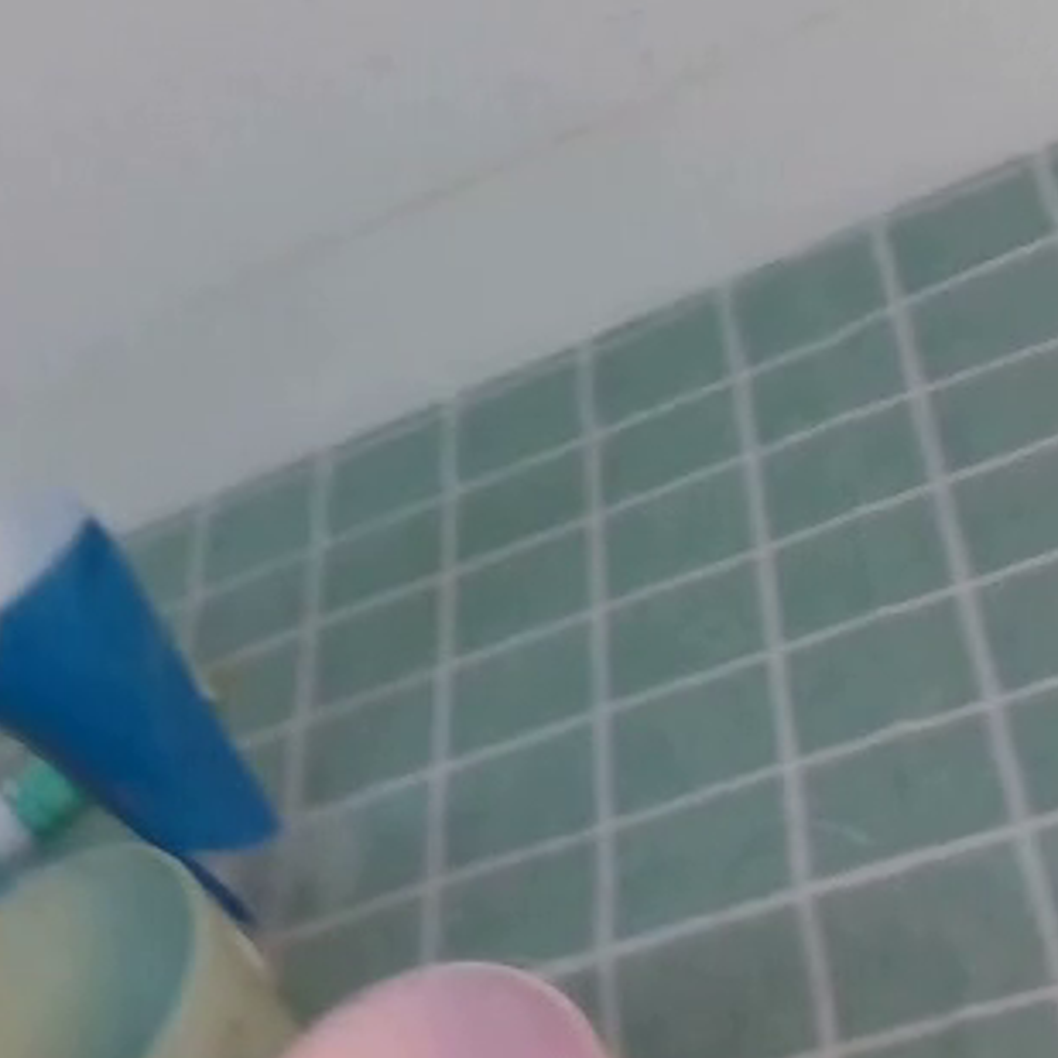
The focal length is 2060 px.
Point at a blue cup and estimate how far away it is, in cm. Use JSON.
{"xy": [15, 607], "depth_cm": 46.6}
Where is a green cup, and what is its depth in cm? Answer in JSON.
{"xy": [83, 1056], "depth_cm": 46.4}
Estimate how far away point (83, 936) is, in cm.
46.1
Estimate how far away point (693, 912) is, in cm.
47.6
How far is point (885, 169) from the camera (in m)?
0.64
